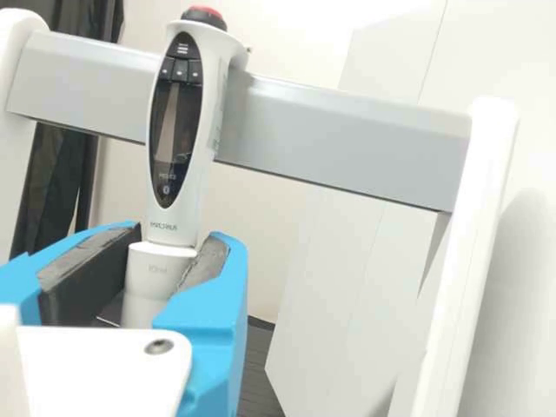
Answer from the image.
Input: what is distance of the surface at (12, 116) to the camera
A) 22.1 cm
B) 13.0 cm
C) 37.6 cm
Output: A
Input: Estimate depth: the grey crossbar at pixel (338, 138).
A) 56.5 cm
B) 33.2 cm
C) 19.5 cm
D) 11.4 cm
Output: C
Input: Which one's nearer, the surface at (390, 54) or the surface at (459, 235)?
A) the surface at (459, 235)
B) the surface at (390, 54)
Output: A
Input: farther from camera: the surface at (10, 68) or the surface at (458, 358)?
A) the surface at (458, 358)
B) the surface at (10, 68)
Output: B
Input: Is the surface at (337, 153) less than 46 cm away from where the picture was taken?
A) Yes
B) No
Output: A
